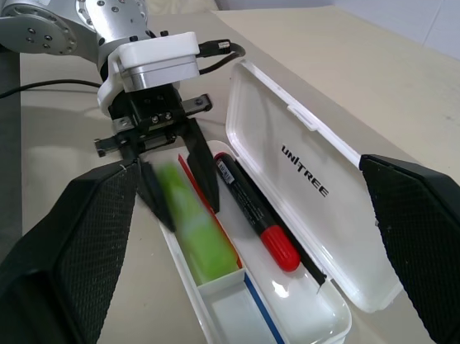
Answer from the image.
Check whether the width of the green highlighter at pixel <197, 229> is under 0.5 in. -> No.
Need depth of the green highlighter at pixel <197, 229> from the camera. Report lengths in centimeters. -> 25.2
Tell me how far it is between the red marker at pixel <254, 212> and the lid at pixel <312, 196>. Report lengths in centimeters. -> 4.8
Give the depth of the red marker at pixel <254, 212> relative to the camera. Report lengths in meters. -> 0.259
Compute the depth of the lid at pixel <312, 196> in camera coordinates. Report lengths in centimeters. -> 23.7
